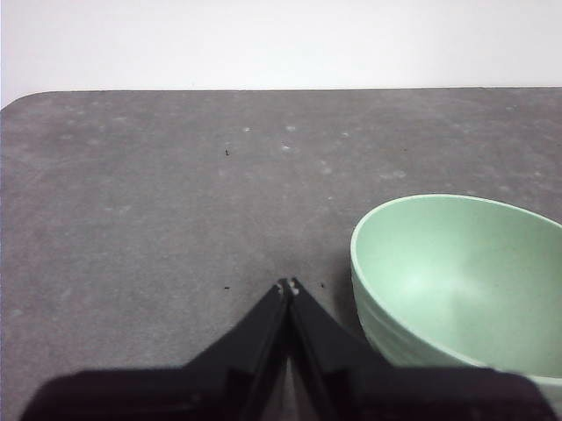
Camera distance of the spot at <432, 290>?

about 28.6 cm

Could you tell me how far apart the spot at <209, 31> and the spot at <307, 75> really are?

about 19.7 cm

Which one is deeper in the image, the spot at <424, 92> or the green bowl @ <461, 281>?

the spot at <424, 92>

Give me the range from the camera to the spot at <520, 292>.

about 26.4 cm

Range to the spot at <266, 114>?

about 64.9 cm

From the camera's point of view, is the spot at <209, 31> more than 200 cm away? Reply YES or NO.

NO

